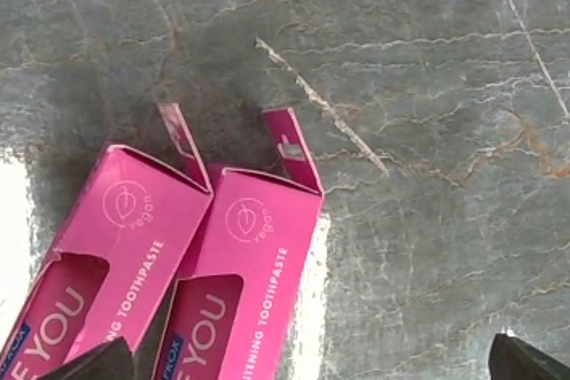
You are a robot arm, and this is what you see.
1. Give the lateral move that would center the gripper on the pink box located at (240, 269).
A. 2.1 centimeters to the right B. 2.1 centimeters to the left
B.
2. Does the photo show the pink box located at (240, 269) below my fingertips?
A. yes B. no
B.
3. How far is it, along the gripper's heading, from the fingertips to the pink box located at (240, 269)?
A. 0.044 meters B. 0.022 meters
A.
